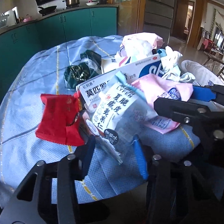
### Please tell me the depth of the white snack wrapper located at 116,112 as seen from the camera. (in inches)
Close to 4.0 inches.

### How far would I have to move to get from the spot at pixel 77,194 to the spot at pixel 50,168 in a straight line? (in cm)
5.6 centimeters or so.

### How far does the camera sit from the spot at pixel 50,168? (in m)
I'd say 0.066 meters.

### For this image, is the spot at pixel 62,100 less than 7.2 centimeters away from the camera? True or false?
False.

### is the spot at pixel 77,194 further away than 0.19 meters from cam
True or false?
False.

